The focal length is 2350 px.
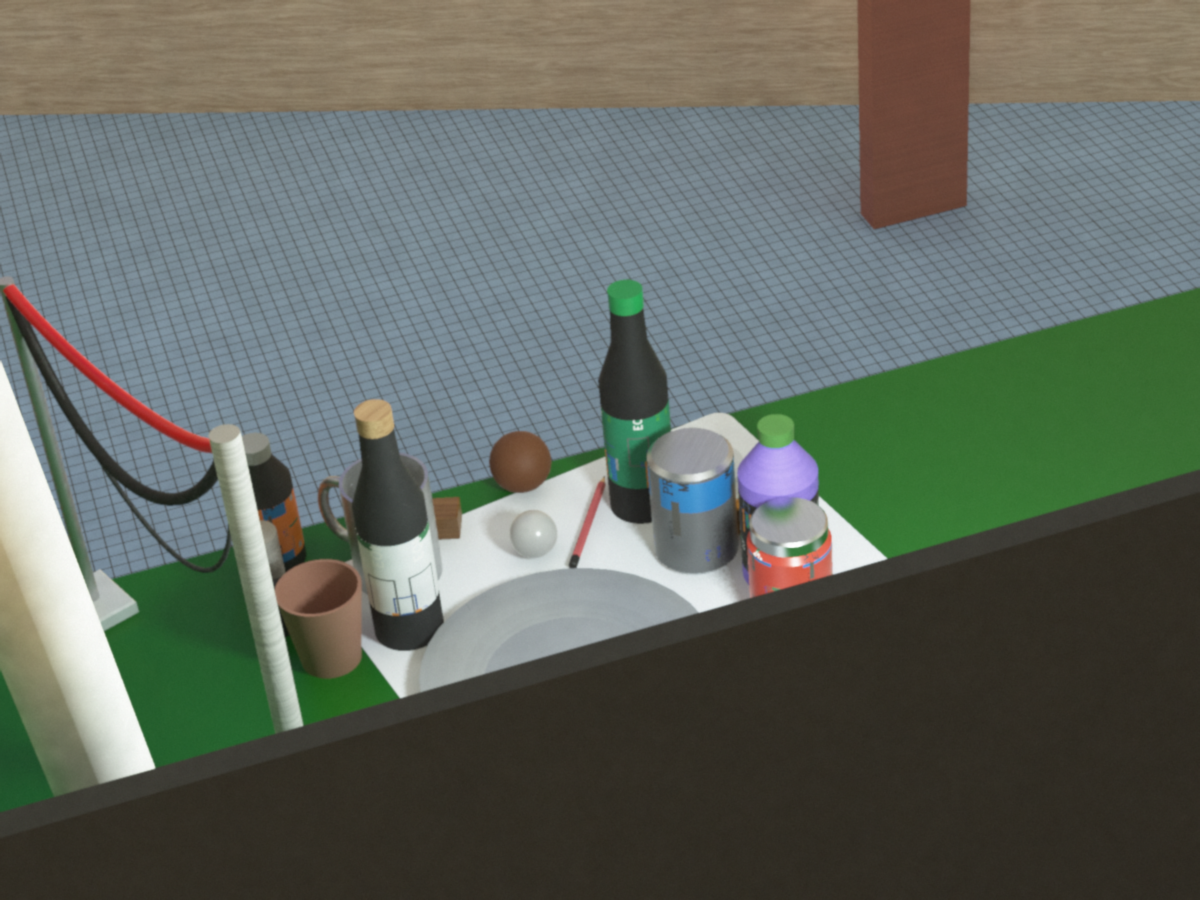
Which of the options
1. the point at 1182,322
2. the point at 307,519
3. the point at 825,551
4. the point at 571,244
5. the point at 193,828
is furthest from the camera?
the point at 571,244

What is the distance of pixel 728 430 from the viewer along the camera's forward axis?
7.217ft

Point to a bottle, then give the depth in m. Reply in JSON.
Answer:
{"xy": [393, 537], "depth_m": 1.914}

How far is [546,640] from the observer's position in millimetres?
1979

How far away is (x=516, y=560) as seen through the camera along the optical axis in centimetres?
207.2

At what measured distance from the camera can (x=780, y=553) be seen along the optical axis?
6.205 ft

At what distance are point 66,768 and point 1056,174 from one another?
3083mm

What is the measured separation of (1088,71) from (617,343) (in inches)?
104.24

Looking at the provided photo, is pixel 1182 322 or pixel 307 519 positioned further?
pixel 307 519

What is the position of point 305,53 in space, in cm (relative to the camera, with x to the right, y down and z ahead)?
(-57.5, -77.4, 458.7)

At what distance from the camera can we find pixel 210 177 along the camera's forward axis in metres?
4.488

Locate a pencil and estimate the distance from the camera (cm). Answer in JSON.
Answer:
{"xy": [587, 524], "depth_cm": 209.3}

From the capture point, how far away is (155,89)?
4677mm

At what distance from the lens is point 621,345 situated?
6.566ft

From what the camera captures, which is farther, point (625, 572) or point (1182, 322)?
point (1182, 322)

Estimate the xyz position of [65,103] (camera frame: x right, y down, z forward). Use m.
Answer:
(-1.074, -0.696, 4.721)

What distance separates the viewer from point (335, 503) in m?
3.649

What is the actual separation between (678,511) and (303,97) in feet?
9.300

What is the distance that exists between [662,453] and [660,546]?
89mm
